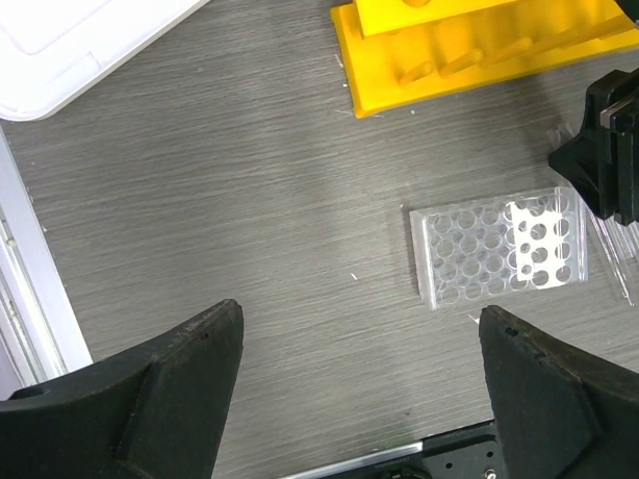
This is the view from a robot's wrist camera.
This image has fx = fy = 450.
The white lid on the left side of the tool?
yes
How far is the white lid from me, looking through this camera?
It's about 30.1 cm away.
